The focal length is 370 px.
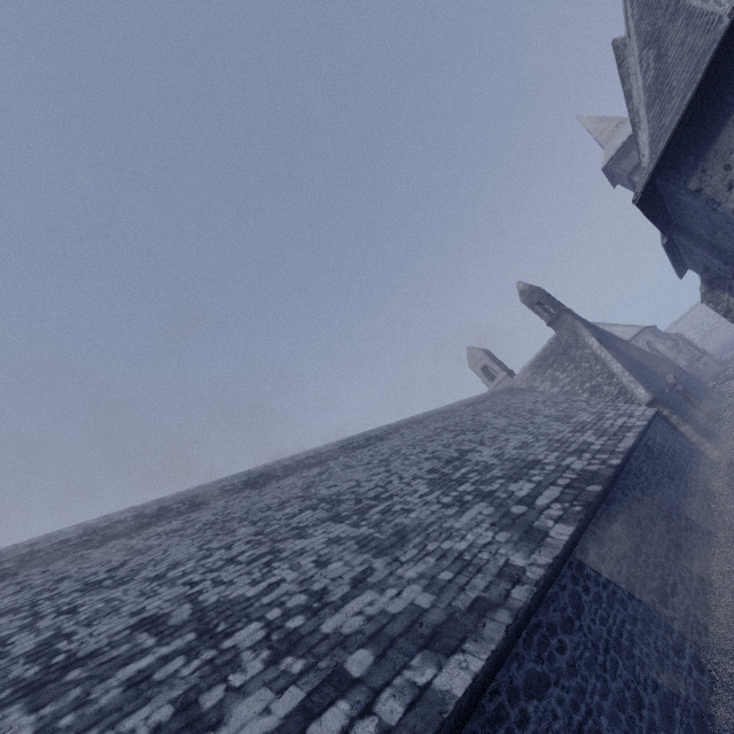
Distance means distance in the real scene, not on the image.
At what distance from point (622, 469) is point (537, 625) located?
5962 millimetres

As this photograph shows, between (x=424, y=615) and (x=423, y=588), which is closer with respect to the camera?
(x=424, y=615)

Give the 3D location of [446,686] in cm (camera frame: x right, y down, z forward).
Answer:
(78, 314, 361)

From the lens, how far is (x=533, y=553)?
5.70 metres

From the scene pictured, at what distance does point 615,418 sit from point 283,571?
44.0ft

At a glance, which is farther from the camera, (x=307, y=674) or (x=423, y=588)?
(x=423, y=588)

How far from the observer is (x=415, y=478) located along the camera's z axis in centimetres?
971

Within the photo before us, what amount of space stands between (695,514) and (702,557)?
1.95 metres

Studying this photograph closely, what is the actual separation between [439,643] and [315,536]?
3.56 meters

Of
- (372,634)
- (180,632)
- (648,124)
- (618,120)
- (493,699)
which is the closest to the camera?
(493,699)

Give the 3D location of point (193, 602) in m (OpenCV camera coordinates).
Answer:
(-2.57, 3.49, 5.43)

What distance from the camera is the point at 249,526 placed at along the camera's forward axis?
8.02 meters

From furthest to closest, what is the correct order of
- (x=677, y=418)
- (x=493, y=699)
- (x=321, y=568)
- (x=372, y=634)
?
1. (x=677, y=418)
2. (x=321, y=568)
3. (x=372, y=634)
4. (x=493, y=699)

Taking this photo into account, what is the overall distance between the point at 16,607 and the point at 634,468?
13.4 m

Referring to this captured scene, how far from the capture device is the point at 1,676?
4.38 meters

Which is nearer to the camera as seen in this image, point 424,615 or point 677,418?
point 424,615

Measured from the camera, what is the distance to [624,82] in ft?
46.0

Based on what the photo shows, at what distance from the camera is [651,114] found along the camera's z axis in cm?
863

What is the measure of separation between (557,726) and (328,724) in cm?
251

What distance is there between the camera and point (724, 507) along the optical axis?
33.4 ft

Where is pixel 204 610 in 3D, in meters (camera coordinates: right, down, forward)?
(-2.30, 3.46, 5.21)

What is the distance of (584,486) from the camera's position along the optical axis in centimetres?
797

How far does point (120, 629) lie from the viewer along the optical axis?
16.4 feet
